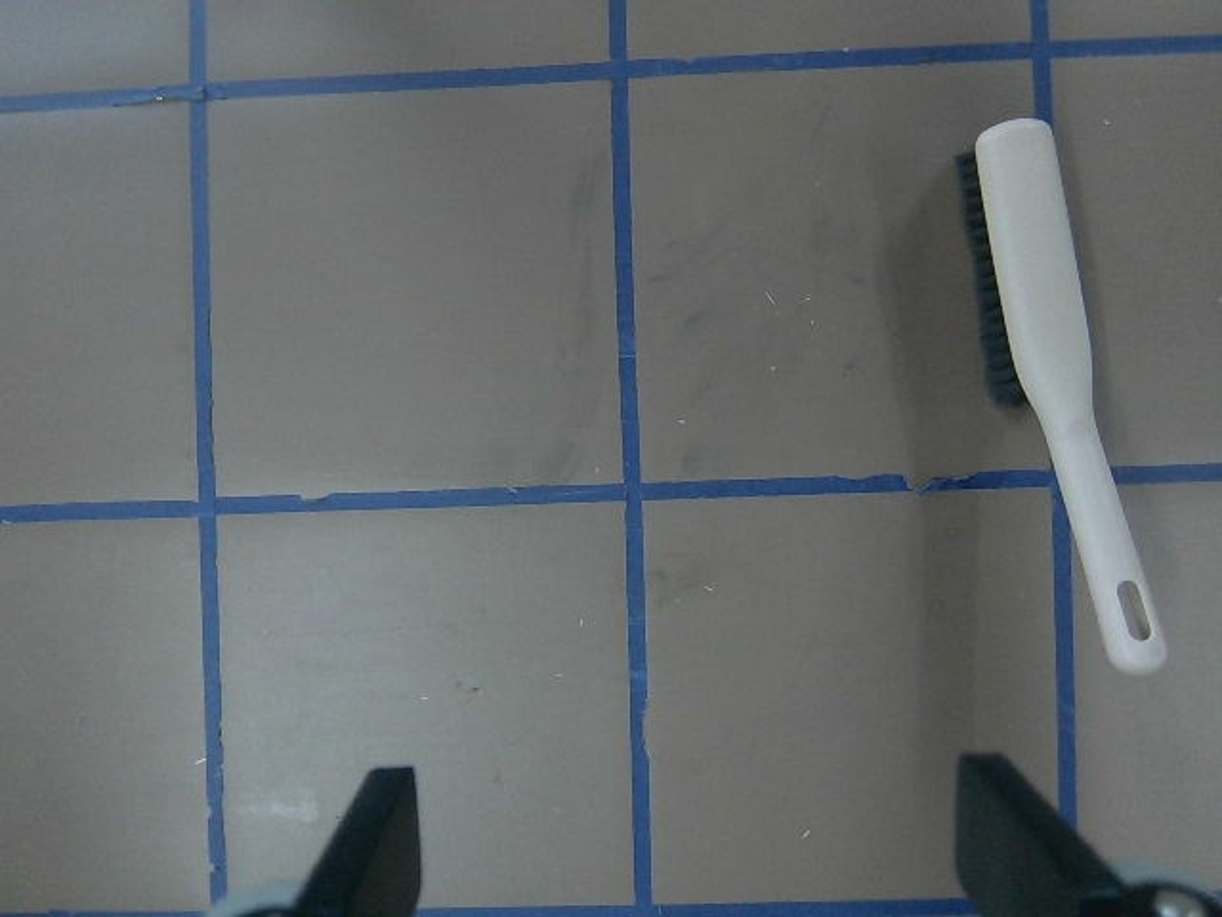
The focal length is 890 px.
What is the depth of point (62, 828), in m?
0.510
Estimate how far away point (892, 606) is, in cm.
49.3
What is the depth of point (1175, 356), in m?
0.487
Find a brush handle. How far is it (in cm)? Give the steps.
Location: (1131, 629)
Edge pixels: (1073, 423), (1143, 673)
Size in the image = sqrt((1143 - 1073)^2 + (673 - 423)^2) = 260 px
True size ≈ 12.0 cm
Distance = focal length * true size / size in the image = 890 * 12.0 / 260 = 41.1 cm
